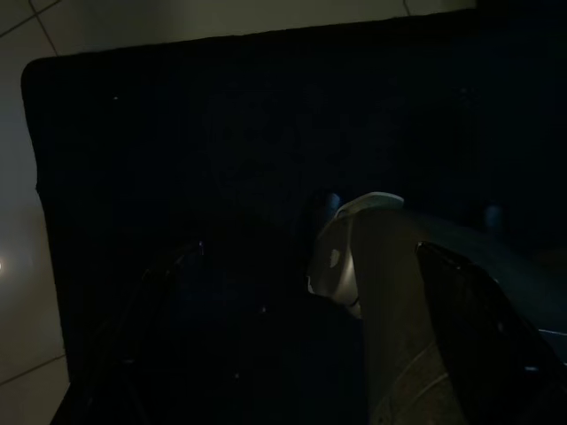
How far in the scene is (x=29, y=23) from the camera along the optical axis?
0.575 meters

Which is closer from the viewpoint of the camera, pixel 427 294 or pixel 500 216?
pixel 427 294

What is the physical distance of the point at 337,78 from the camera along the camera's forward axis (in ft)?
1.897

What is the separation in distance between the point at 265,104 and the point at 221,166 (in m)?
0.124

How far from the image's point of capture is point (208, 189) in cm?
59.4

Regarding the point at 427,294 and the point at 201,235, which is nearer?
the point at 427,294

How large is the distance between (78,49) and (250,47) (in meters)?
0.283

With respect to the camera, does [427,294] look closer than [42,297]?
Yes

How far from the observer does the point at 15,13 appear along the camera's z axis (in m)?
0.575

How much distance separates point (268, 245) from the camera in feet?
2.008

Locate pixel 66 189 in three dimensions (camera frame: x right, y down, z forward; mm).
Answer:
(-364, -41, 588)

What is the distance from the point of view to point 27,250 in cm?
59.5

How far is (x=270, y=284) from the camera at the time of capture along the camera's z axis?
62.0cm

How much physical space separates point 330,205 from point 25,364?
604mm

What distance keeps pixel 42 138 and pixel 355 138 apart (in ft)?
1.701

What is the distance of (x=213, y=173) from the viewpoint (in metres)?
0.590

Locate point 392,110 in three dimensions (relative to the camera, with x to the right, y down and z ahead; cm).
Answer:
(17.9, -17.2, 58.3)

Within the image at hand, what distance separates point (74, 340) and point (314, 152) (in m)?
0.546

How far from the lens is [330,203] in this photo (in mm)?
587

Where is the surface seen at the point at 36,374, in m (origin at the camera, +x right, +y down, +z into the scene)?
(-0.439, 0.284, 0.625)

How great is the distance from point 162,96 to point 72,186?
213mm
